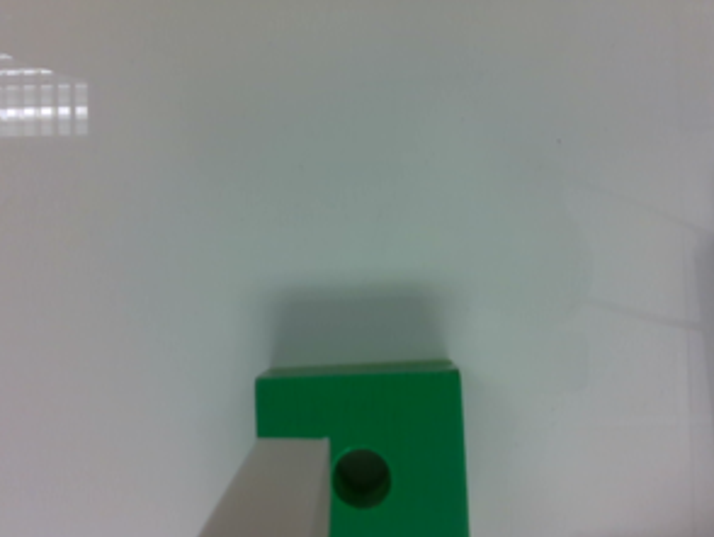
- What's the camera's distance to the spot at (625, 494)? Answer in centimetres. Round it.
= 24
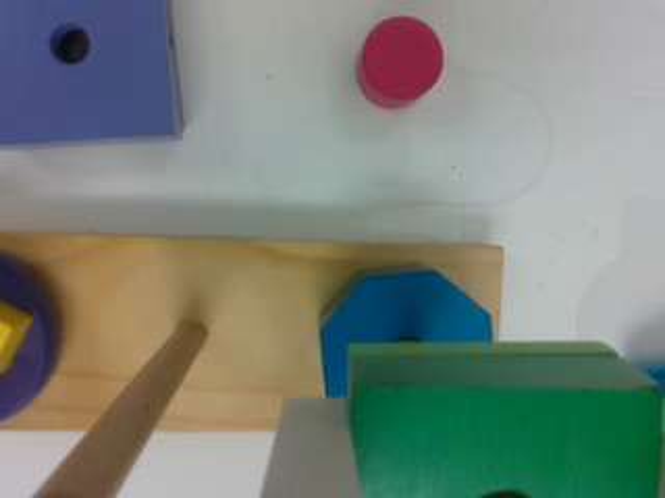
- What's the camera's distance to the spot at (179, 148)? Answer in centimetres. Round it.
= 29
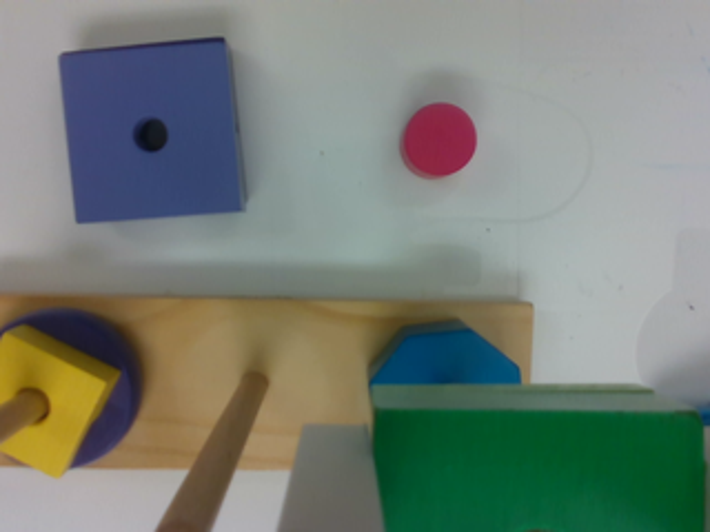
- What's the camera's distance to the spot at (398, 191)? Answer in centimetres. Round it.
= 35
